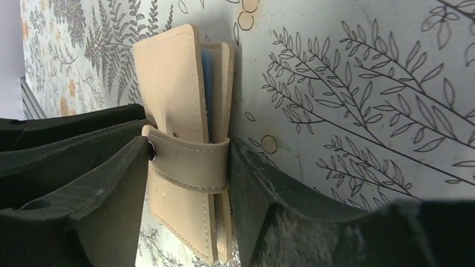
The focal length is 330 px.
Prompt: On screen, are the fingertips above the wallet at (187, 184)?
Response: Yes.

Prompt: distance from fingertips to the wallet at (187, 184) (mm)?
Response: I estimate 17mm.

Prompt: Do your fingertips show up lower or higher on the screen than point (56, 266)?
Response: The fingertips are higher in the frame.

